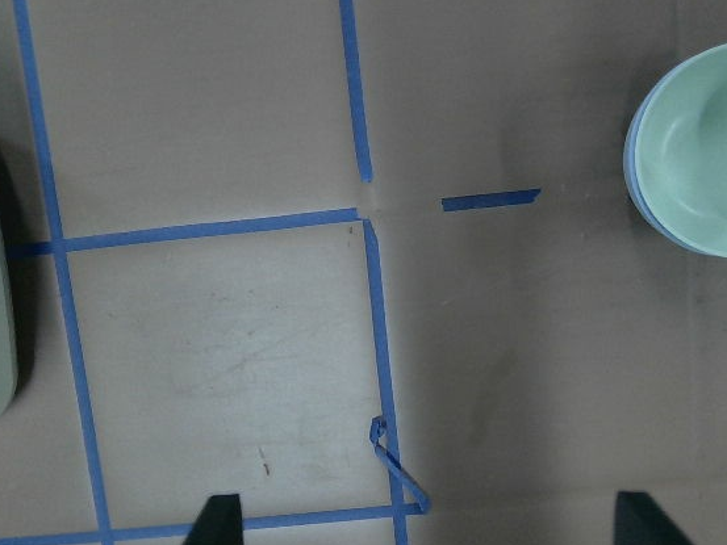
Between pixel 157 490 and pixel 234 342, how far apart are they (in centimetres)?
14.0

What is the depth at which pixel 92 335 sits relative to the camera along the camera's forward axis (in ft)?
1.578

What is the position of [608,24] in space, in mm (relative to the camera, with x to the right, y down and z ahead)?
(176, -179, 433)

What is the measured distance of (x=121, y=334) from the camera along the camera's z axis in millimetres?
480

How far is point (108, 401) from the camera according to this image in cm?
48.7

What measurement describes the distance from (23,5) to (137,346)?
0.869 feet

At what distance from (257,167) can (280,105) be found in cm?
4.9

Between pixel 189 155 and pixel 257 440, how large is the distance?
8.92 inches

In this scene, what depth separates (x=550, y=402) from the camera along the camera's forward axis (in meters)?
0.467

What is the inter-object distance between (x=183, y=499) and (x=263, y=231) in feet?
0.745

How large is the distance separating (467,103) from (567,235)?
0.124m

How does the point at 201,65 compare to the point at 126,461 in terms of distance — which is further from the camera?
the point at 126,461

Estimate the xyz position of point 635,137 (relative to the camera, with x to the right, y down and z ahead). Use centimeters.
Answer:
(17.5, -8.7, 38.6)

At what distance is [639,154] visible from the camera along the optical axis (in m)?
0.385

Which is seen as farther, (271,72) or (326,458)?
(326,458)

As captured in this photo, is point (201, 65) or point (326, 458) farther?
point (326, 458)

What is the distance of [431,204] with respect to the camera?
454 millimetres

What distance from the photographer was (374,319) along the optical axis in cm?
46.7

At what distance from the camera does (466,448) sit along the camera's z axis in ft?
1.559

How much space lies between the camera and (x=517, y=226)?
45.3cm

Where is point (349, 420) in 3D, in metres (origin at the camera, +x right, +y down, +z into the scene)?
(-0.011, 0.117, 0.478)
